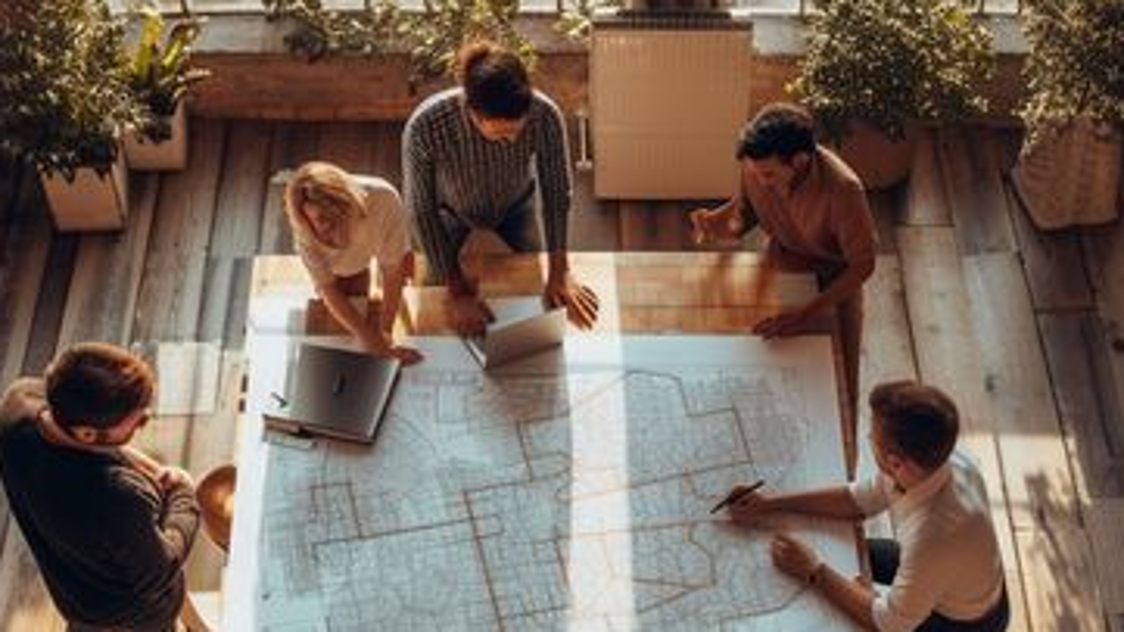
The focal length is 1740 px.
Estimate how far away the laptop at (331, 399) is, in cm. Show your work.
Endpoints: (270, 378), (389, 408)
True size: about 31.2 cm
Apparent size = sqrt((389 - 270)^2 + (408 - 378)^2) = 123 px
Depth = focal length * true size / apparent size = 1740 * 31.2 / 123 = 441.4 cm
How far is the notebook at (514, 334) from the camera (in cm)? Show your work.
Endpoints: (465, 345), (562, 313)
True size: about 26.4 cm
Apparent size = sqrt((562 - 465)^2 + (345 - 313)^2) = 102 px
Depth = focal length * true size / apparent size = 1740 * 26.4 / 102 = 450.4 cm
